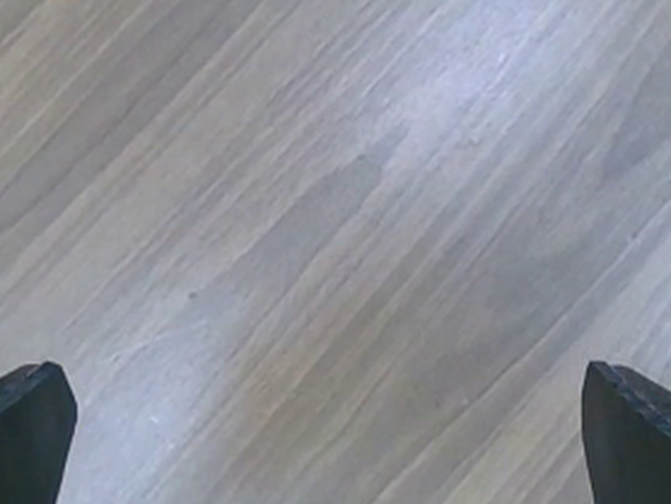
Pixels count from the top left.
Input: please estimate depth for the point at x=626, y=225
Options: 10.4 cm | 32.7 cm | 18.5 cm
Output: 32.7 cm
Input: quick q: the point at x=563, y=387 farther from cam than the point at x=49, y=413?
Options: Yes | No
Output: Yes
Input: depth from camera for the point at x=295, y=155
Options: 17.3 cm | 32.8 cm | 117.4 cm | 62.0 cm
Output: 32.8 cm
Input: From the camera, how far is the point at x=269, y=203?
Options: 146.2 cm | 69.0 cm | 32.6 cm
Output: 32.6 cm
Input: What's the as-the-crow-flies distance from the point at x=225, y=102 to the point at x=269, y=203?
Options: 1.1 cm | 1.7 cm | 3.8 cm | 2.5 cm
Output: 3.8 cm
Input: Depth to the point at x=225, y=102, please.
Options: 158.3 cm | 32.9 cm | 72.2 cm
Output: 32.9 cm
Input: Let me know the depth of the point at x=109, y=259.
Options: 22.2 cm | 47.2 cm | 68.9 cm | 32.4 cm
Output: 32.4 cm
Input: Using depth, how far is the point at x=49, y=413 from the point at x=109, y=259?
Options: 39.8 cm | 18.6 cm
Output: 18.6 cm
